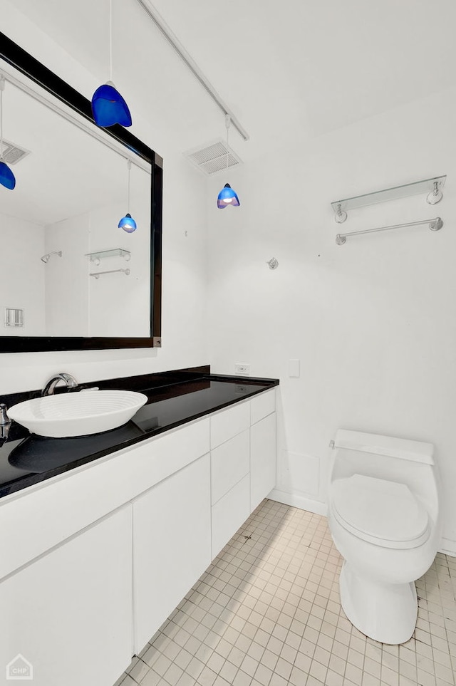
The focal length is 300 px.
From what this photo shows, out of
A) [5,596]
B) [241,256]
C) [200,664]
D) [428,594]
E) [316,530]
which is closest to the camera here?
[5,596]

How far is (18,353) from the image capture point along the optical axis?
4.06 ft

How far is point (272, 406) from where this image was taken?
2.08 meters

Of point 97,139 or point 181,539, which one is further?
point 97,139

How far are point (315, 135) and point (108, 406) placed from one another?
2.07 m

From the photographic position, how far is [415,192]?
1.64 meters

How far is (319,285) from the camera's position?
196 centimetres

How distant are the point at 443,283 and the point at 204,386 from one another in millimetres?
1507

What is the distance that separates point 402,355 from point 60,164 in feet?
6.61

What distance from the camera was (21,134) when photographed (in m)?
1.21

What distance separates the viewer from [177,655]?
1.14 metres

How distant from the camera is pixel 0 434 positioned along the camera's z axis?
987 millimetres

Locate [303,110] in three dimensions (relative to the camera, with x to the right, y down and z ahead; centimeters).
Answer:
(44, -135, 173)

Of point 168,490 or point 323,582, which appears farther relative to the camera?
point 323,582

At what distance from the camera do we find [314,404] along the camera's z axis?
6.52 ft

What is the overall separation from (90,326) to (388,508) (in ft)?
5.37

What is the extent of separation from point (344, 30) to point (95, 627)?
7.90ft

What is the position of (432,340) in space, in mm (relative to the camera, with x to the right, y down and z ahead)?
(1131, -12, 1645)

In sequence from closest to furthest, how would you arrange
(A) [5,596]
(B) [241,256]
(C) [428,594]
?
1. (A) [5,596]
2. (C) [428,594]
3. (B) [241,256]

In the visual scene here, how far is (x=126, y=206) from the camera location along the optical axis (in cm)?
167

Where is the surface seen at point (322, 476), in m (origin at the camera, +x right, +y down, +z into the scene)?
(0.63, 0.89, 1.99)

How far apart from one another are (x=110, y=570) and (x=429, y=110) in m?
2.57

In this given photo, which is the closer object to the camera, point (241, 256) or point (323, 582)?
point (323, 582)
